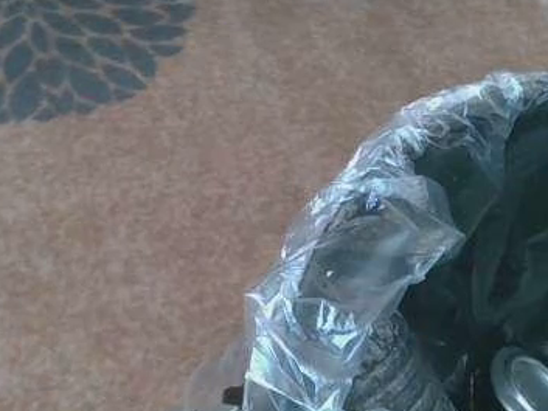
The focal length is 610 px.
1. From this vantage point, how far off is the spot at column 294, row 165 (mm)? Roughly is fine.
632 mm
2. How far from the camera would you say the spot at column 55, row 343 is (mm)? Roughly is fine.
482 mm
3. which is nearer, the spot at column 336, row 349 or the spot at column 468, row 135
the spot at column 336, row 349
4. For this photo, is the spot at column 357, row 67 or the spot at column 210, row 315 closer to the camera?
the spot at column 210, row 315
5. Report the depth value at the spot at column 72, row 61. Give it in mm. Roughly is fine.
651 mm
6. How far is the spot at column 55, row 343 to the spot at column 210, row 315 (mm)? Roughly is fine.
131 mm
